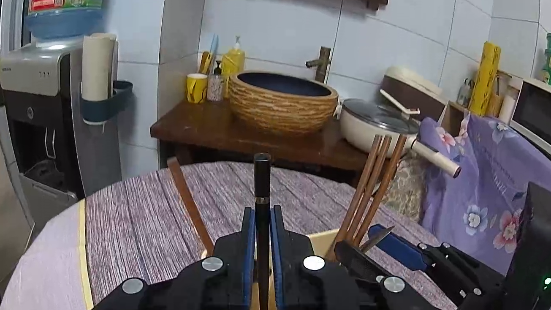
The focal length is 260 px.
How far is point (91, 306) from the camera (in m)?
0.226
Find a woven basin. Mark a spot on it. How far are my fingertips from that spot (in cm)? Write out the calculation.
Where the fingertips would meet: pixel (261, 215), depth ≈ 13.1 cm
Woven basin: pixel (276, 102), depth ≈ 72.4 cm
Ahead = object depth - fingertip depth = 72.4 - 13.1 = 59.3 cm
Right of the fingertips ≈ 4.1 cm
Down from the fingertips ≈ -16.1 cm
Distance = √(ahead² + right² + down²) = √(59.3² + 4.1² + (-16.1)²) = 61.6 cm
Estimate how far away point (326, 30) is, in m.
1.010
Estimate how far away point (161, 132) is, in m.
0.743
